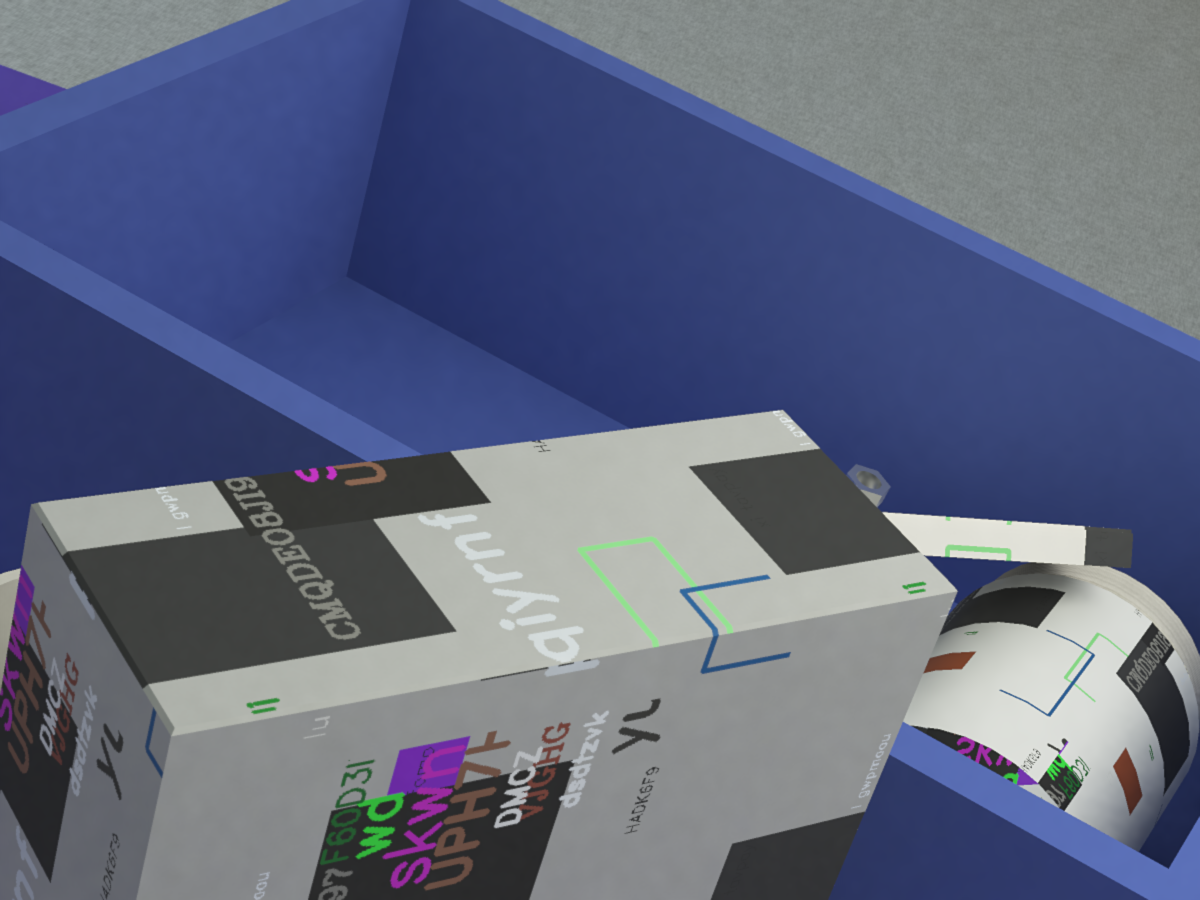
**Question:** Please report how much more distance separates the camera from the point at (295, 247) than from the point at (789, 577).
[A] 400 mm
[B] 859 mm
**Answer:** A

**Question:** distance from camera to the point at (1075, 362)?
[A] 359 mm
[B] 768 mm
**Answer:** B

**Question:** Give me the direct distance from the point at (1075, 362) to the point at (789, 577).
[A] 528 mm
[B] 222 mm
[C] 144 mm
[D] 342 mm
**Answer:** D

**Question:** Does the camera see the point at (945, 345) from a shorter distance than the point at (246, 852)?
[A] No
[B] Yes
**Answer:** A

